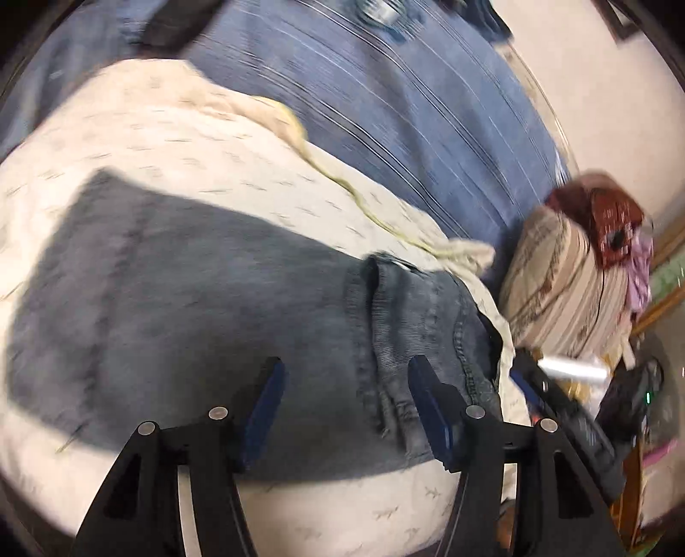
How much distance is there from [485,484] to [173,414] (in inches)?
5.29

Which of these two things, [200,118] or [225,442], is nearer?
[225,442]

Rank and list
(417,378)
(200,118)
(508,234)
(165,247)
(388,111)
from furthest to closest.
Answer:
(508,234), (388,111), (200,118), (165,247), (417,378)

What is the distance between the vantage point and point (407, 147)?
40.3cm

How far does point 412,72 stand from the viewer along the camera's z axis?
32.0cm

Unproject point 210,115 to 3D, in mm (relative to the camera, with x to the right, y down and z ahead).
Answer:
(-186, -244, 274)

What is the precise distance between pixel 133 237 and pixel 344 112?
1.178 feet

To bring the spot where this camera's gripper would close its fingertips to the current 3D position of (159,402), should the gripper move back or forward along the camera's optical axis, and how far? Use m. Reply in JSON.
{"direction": "back", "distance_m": 0.028}

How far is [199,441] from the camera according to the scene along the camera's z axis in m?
0.060

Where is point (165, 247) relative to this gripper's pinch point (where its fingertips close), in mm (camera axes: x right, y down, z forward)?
(-124, -66, 22)

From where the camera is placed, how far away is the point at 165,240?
15.5 centimetres

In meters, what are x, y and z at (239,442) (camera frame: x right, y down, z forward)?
(-0.030, 0.044, 0.063)

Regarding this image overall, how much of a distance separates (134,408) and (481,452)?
0.494 ft

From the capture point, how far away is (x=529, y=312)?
494mm

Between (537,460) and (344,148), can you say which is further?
(344,148)

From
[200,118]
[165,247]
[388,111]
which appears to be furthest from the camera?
[388,111]

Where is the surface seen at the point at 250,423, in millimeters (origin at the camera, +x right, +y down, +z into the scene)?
(-29, 41, 70)

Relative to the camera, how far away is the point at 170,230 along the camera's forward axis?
0.160m

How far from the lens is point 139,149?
0.185 m

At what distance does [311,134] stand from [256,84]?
125 millimetres

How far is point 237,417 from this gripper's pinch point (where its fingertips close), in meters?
0.068

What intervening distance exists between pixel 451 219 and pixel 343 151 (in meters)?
0.261

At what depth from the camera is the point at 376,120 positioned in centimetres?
36.9

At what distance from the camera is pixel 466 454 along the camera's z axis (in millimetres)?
59

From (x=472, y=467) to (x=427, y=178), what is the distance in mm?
482

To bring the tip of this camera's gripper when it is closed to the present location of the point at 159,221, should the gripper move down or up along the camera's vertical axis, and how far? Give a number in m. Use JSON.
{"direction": "up", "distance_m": 0.086}

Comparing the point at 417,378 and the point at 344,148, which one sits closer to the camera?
the point at 417,378
